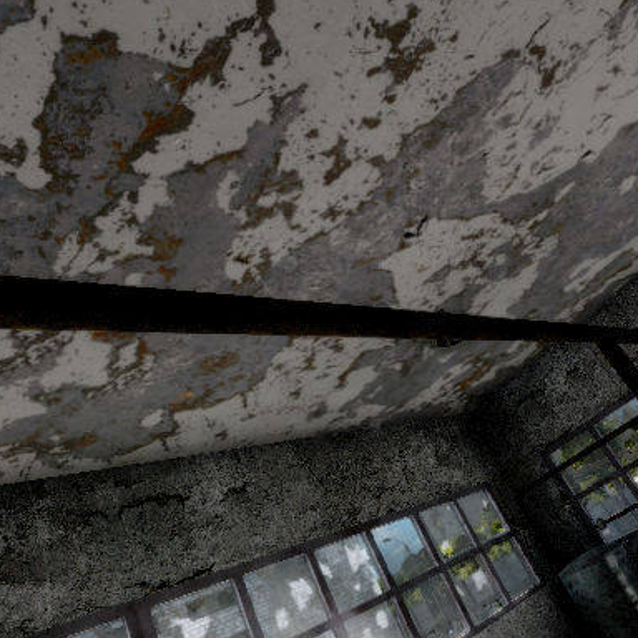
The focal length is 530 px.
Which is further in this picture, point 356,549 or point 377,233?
point 356,549

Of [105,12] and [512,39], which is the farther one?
[512,39]

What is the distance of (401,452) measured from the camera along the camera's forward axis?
10.8 metres

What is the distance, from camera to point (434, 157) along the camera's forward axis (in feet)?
17.1

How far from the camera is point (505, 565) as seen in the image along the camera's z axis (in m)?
46.8

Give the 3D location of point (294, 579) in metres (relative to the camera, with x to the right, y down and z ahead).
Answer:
(-1.42, 16.84, 33.45)

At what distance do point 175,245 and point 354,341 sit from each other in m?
3.36

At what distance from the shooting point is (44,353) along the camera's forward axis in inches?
209

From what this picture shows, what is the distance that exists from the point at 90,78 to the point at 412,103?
7.97 feet

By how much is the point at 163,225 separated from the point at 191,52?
1433 millimetres

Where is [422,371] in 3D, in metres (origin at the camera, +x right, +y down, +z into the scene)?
(1.95, 0.98, 9.55)

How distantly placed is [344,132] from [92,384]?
3720mm

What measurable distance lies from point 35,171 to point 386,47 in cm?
259

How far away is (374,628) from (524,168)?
117 feet

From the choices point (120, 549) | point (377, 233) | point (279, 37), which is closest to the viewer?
point (279, 37)

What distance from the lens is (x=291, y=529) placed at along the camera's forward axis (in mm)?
8346

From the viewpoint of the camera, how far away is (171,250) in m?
4.89

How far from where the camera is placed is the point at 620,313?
10.6 metres

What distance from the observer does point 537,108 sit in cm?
522

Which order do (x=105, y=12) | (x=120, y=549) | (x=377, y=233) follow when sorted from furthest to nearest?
(x=120, y=549) → (x=377, y=233) → (x=105, y=12)

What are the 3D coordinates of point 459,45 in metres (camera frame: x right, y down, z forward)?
(1.15, -2.15, 4.32)

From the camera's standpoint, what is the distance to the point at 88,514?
7082 mm

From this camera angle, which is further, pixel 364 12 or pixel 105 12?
pixel 364 12
